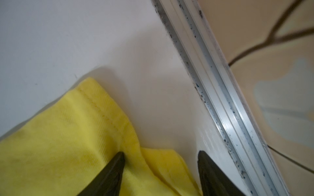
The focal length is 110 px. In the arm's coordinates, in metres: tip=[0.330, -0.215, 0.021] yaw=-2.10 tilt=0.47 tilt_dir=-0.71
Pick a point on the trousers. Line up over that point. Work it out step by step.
Trousers: at (76, 136)
Going straight down, the gripper lands at: (159, 157)
Gap right in the picture ~ -0.071 m
Gap up in the picture ~ 0.019 m
Picture right, in the arm's axes = (cos(yaw), sin(yaw)) = (cos(-2.10), sin(-2.10)) = (-0.505, -0.863)
Picture up, in the arm's axes = (-sin(yaw), cos(yaw)) = (0.863, -0.505)
Move = gap right * picture right + gap up * picture up = -0.071 * (-0.505, -0.863) + 0.019 * (0.863, -0.505) = (0.052, 0.052) m
Goal = tip + move = (0.330, -0.215) + (0.052, 0.052) = (0.382, -0.163) m
Length of the move = sqrt(0.052**2 + 0.052**2) = 0.074 m
Lined up to begin with (within 0.02 m)? 0.074 >= 0.02, so no
